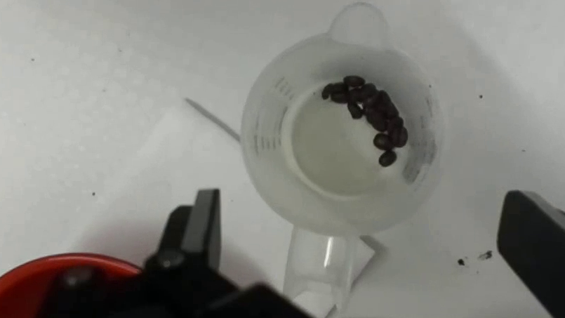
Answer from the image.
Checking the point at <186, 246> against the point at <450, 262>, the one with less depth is the point at <186, 246>.
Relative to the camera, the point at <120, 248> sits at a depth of 31.9cm.
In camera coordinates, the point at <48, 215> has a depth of 32.6cm.
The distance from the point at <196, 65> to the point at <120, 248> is 12.3cm.
